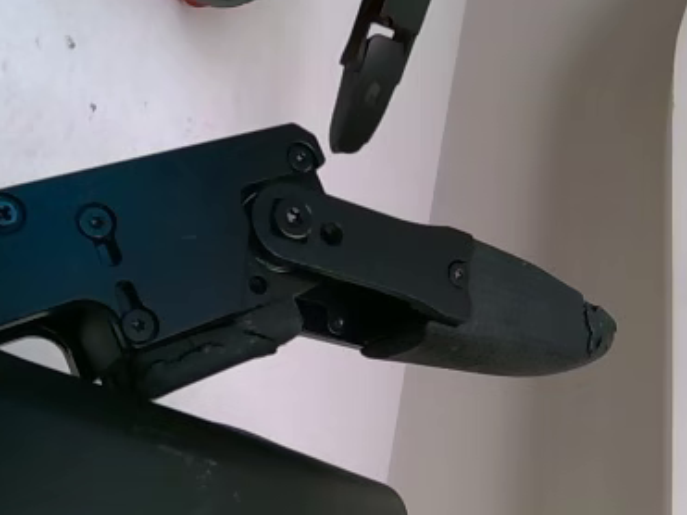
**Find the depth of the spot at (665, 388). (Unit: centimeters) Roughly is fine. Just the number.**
67

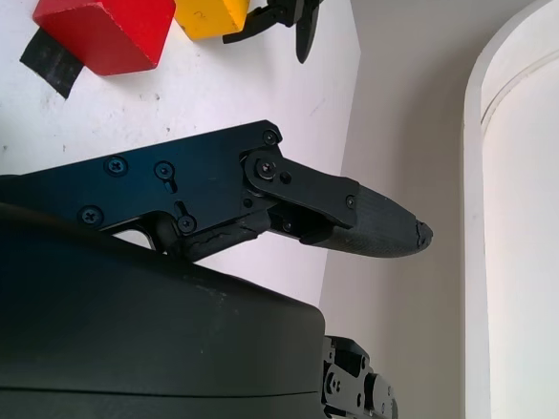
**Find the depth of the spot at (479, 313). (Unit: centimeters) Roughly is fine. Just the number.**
59

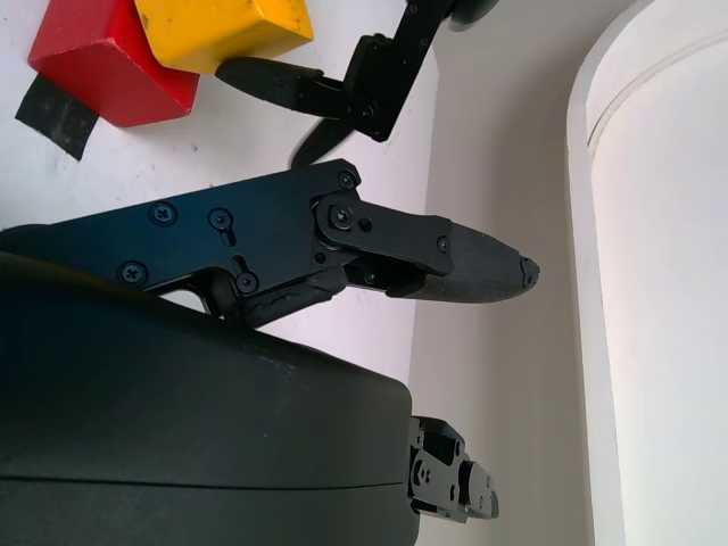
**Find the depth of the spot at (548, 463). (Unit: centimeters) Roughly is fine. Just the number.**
66

